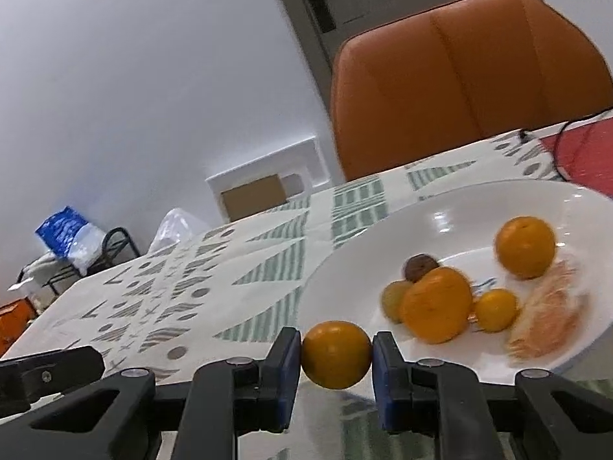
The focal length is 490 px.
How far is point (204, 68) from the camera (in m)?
1.672
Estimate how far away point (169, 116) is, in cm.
175.2
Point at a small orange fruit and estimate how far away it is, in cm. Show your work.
Position in the image: (336, 354)
Opposite edges: (336, 321), (336, 389)
Size in pixels = 389 - 321 = 68 px
Physical size ~ 1.9 cm
Depth = focal length * physical size / size in pixels = 490 * 1.9 / 68 = 13.7 cm
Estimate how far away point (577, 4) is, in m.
1.233
